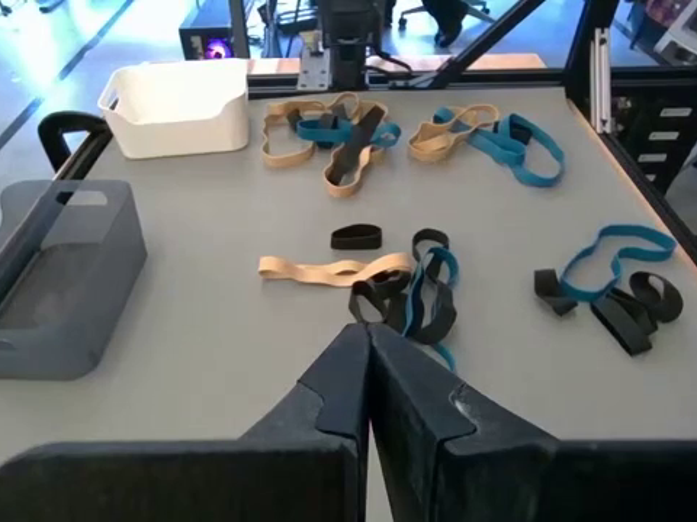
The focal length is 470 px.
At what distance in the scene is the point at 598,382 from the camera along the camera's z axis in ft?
1.293

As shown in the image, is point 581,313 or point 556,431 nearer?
point 556,431

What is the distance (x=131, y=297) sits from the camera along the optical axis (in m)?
0.458

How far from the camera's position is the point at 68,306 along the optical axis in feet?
1.169

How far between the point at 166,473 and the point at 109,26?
4.354 metres

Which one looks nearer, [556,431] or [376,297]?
[556,431]

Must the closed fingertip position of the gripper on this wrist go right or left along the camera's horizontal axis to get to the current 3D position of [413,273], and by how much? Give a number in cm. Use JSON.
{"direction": "right", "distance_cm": 6.0}

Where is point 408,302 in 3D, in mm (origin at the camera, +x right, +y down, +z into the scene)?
(54, 38, 431)

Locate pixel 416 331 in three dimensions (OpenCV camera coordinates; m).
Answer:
(0.059, 0.063, 0.423)

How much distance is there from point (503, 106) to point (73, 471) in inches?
31.11

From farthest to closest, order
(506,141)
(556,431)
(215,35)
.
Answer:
(215,35) → (506,141) → (556,431)

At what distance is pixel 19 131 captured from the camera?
7.868 feet

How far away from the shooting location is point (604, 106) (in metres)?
0.677

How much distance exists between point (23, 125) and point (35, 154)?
0.373 metres

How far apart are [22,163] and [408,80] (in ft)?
7.189

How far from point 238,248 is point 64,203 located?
0.194 meters

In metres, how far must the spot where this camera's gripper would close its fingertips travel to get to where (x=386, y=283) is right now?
0.340

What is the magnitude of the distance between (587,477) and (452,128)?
68.3cm

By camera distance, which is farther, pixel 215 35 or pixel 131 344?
pixel 215 35

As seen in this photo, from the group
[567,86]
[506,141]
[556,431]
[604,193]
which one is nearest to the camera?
[556,431]

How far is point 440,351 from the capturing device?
41.1 cm

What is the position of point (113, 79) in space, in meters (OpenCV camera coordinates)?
(-0.342, -0.266, 0.665)

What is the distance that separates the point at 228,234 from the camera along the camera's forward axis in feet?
1.730

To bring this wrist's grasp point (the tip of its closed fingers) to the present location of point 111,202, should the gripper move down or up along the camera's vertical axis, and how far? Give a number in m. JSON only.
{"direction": "up", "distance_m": 0.081}

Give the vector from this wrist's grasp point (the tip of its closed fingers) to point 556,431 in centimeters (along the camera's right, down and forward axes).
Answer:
(15.4, 11.0, 25.4)

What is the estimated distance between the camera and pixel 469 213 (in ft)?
1.806

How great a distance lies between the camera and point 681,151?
78.9 centimetres
